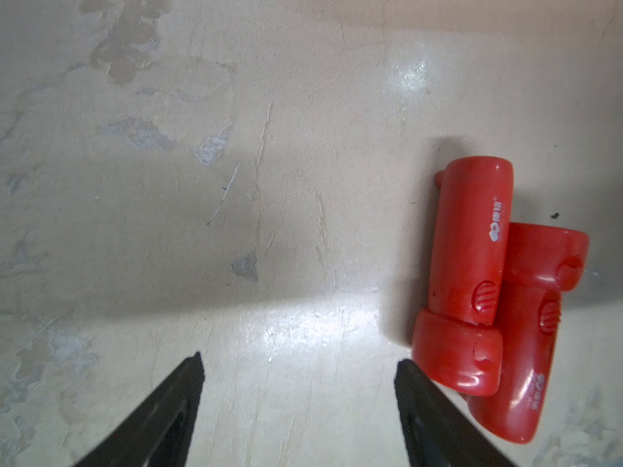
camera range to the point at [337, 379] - 17.2 centimetres
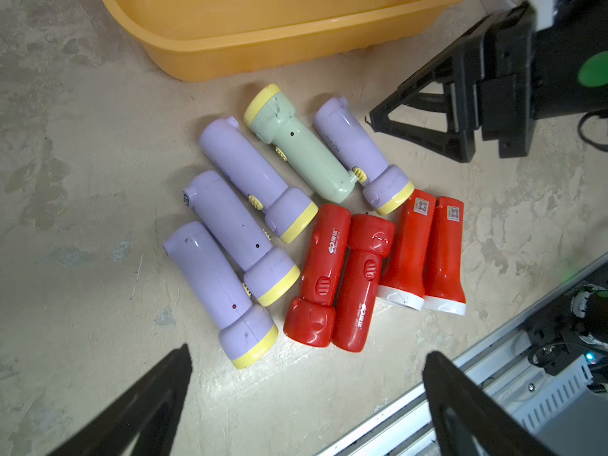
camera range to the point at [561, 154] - 35.1 centimetres
